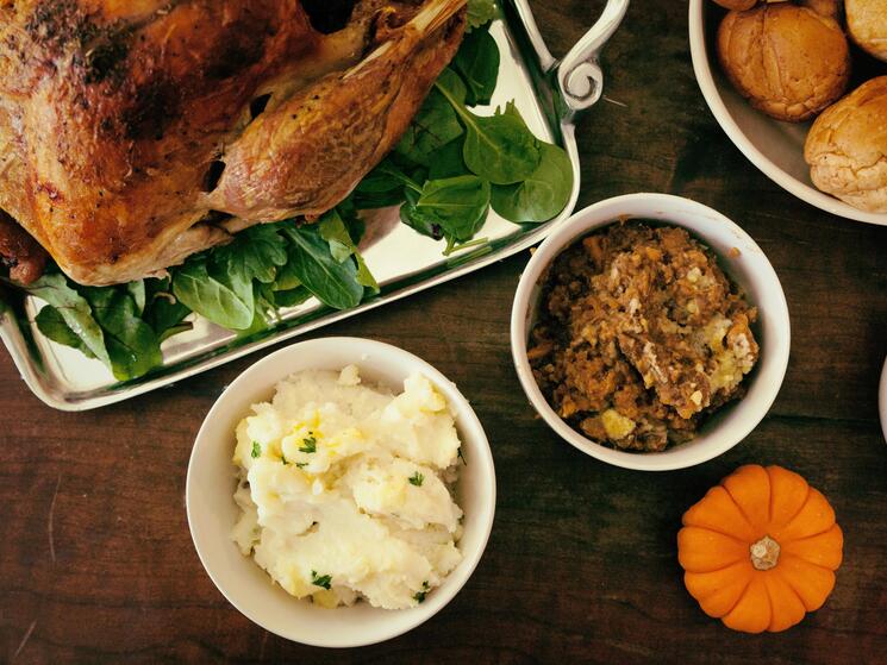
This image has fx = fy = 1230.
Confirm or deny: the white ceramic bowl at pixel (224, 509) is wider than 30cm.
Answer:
No.
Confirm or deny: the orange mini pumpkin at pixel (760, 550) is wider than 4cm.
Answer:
Yes.
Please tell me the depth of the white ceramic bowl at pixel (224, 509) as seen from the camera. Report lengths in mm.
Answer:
601mm.
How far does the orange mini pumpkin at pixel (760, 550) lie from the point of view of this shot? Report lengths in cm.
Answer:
62.7cm.
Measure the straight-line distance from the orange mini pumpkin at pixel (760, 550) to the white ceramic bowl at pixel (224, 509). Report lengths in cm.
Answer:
27.0cm.
